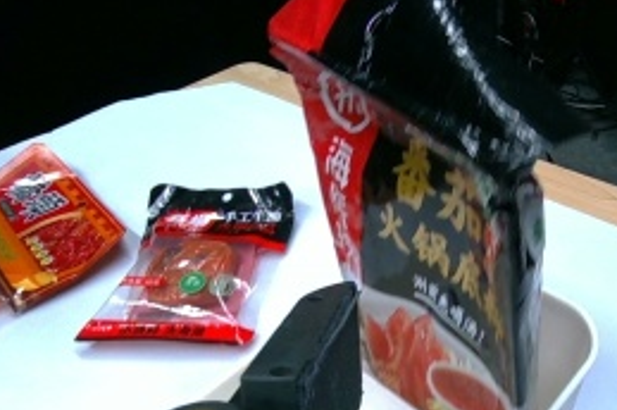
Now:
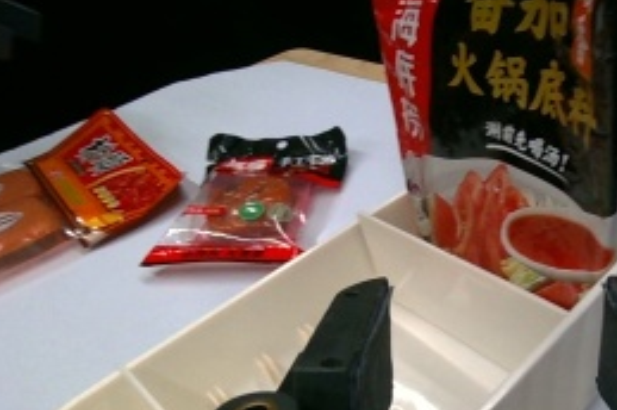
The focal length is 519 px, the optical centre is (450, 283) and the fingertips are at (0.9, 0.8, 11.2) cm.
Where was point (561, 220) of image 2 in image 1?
[478, 383]
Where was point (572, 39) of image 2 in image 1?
[485, 249]
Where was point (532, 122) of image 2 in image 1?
[453, 291]
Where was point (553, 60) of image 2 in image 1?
[471, 252]
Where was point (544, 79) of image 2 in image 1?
[463, 263]
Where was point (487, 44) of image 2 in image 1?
[411, 215]
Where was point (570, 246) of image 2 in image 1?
[486, 407]
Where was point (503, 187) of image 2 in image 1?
[429, 335]
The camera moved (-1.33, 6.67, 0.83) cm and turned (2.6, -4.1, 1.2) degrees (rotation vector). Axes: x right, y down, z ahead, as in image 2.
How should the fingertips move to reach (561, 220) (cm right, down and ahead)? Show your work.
In image 1: (478, 383)
Lens distortion: small
Without the rotation = (478, 383) rotated by (-2.6, 4.1, -1.2) degrees = (518, 407)
Disparity in y = 407 - 220 = 187 px
Pixels from centre = 407 - 283 = 124 px
Depth = (focal length · move down - pixels from centre · move ahead) / disparity = (519 · 6.67 - 124 · 0.83) / 187 = (3461.73 - 102.92) / 187 = 3358.81 / 187 = 18.0 cm
Right of the camera = (x - centre x) · depth / focal length = (561 - 450) · 18.0 / 519 = 3.8 cm
Down from the camera = (y - centre y) · depth / focal length = (220 - 283) · 18.0 / 519 = -2.2 cm
Offset = (right, down, depth) - fingertips = (3.8, -2.2, 18.0) - (0.9, 0.8, 11.2) = (2.9, -3.0, 6.8) cm
Between the fingers? no
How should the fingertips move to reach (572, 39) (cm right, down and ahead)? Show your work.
In image 1: (485, 249)
Lens distortion: small
Without the rotation = (485, 249) rotated by (-2.6, 4.1, -1.2) degrees = (522, 271)
Disparity in y = 271 - 39 = 232 px
Pixels from centre = 271 - 283 = -12 px
Depth = (focal length · move down - pixels from centre · move ahead) / disparity = (519 · 6.67 - (-12) · 0.83) / 232 = (3461.73 - (-9.96)) / 232 = 3471.69 / 232 = 15.0 cm
Right of the camera = (x - centre x) · depth / focal length = (572 - 450) · 15.0 / 519 = 3.5 cm
Down from the camera = (y - centre y) · depth / focal length = (39 - 283) · 15.0 / 519 = -7.1 cm
Offset = (right, down, depth) - fingertips = (3.5, -7.1, 15.0) - (0.9, 0.8, 11.2) = (2.6, -7.9, 3.8) cm
Between the fingers? no
